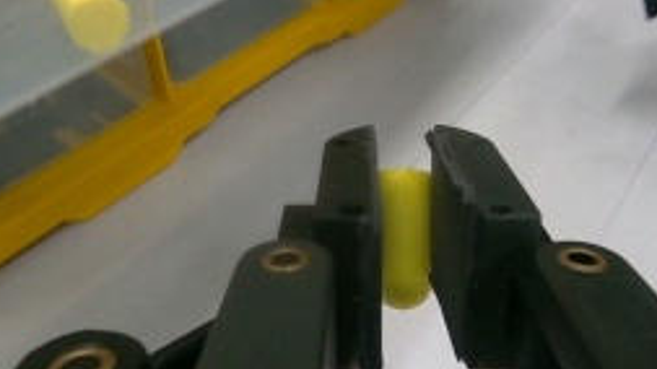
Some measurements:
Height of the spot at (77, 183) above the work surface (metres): 0.02
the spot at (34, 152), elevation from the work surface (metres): 0.03
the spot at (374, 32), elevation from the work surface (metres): 0.00
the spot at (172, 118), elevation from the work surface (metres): 0.02
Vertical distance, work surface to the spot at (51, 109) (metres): 0.05
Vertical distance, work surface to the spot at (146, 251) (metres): 0.00
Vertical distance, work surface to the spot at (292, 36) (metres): 0.02
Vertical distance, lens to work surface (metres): 0.19
